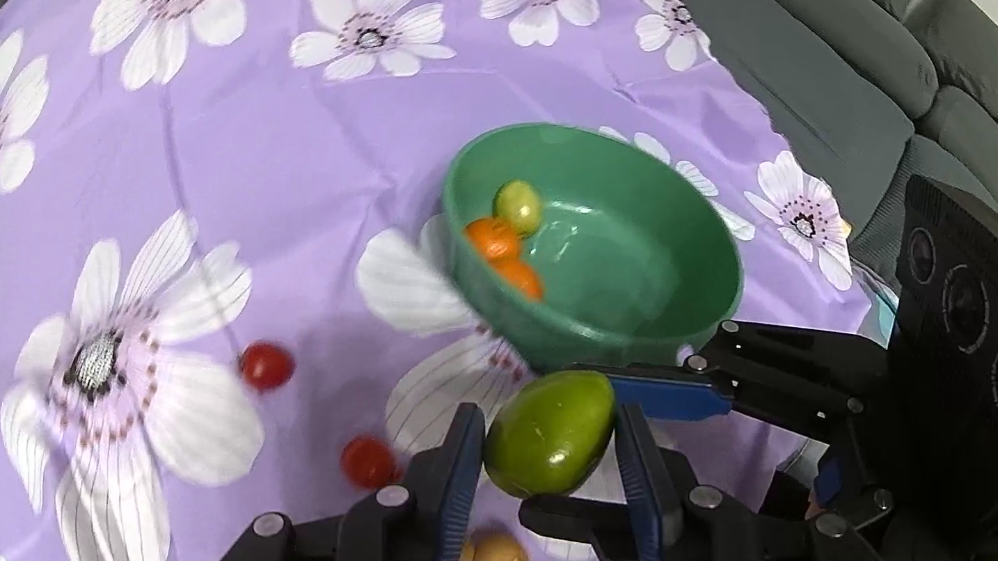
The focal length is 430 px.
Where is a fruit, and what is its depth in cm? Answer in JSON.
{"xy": [547, 439], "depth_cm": 10.6}
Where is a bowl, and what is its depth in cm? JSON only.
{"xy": [636, 260], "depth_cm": 35.9}
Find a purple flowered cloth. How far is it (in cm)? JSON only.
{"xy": [238, 106], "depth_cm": 31.0}
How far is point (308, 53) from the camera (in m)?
0.400
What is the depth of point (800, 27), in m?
0.633
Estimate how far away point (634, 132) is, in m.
0.570
